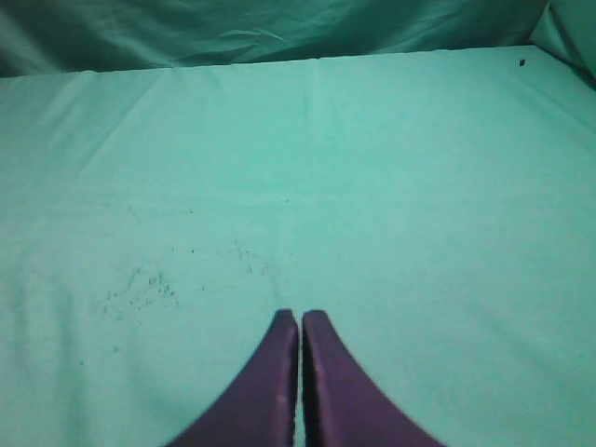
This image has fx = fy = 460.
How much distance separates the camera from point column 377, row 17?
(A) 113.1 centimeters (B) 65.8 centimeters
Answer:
(B)
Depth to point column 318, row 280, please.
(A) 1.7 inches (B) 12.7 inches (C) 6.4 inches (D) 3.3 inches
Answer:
(B)
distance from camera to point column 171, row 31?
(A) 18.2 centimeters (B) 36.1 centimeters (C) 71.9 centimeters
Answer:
(C)
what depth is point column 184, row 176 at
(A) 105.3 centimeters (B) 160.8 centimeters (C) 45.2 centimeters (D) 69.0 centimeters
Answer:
(C)
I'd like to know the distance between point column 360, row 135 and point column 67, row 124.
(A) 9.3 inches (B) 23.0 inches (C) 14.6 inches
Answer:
(C)
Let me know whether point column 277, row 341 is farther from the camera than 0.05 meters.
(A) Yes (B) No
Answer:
(A)
